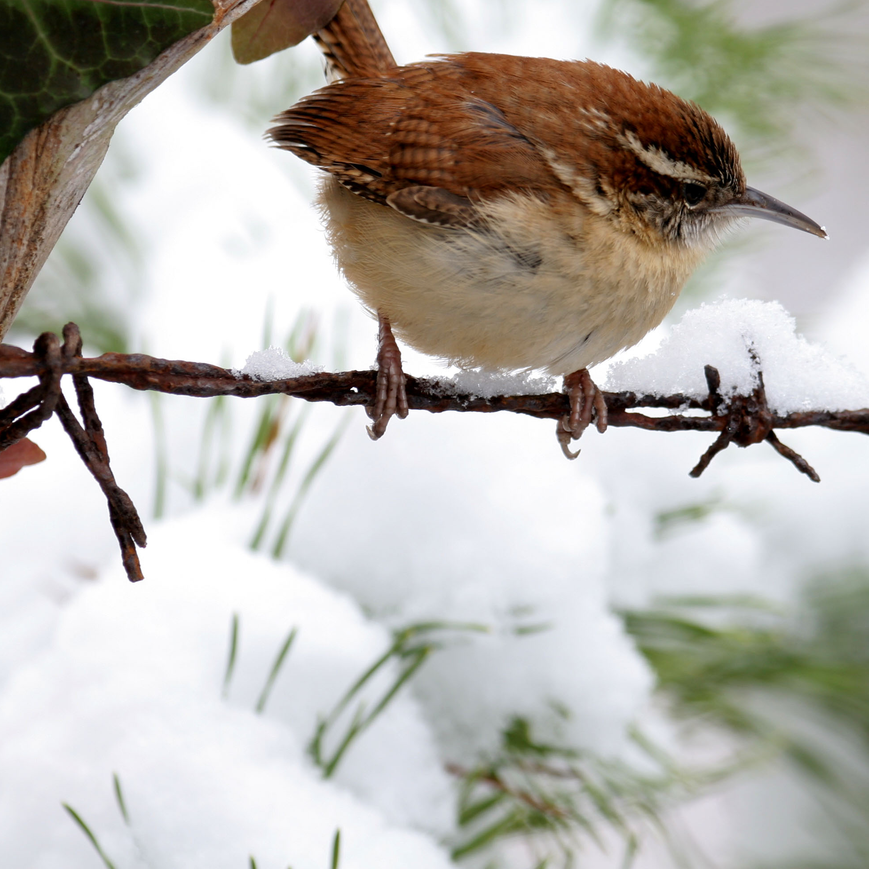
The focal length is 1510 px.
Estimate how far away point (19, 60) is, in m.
0.180
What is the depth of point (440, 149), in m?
0.258
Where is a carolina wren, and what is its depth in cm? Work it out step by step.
Location: (511, 204)
Endpoints: (269, 134), (824, 237)
Span in pixels = sqrt((824 - 269)**2 + (237 - 134)**2) = 564 px
True span ~ 9.7 cm
Distance from the camera = focal length * true span / span in pixels = 1510 * 9.7 / 564 = 26.0 cm
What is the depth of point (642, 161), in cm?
26.4
